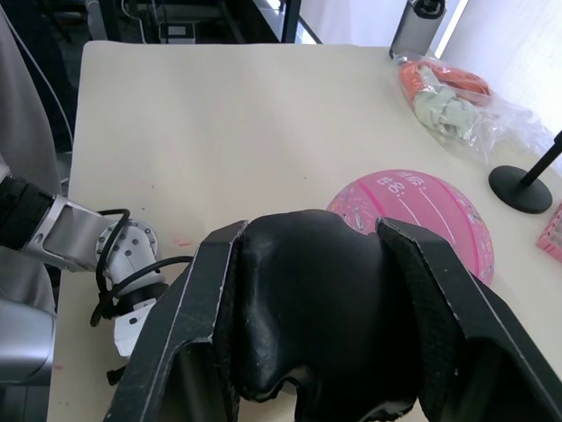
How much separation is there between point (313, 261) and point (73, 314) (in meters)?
0.385

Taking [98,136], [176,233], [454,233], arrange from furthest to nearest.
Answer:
1. [98,136]
2. [176,233]
3. [454,233]

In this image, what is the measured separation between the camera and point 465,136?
24.01 inches

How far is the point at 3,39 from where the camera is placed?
73.0cm

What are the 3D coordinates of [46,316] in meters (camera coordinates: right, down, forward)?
(-0.344, 0.155, 0.509)

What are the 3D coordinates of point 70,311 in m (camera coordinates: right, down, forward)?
(-0.224, 0.107, 0.372)

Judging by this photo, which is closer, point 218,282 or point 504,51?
point 218,282

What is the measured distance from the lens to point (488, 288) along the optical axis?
0.206ft

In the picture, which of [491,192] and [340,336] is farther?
[491,192]

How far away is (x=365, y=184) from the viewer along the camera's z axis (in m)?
0.344

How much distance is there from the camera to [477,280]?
64 millimetres

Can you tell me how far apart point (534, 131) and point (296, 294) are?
0.731 metres

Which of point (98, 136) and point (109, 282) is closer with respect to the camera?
point (109, 282)

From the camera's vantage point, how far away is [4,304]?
472mm

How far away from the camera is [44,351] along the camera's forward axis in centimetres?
48.5

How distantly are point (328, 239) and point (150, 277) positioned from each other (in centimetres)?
28.3

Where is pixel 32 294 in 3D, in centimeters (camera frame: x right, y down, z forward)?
(-60.9, 20.4, 85.1)

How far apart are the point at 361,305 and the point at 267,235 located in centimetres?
2.5

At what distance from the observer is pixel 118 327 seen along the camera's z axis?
268mm

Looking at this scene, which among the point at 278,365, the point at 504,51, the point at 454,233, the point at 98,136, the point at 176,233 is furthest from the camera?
the point at 504,51

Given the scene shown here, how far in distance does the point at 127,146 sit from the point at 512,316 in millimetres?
573

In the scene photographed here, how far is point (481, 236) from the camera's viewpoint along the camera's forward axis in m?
0.308

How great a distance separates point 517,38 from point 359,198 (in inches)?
28.04
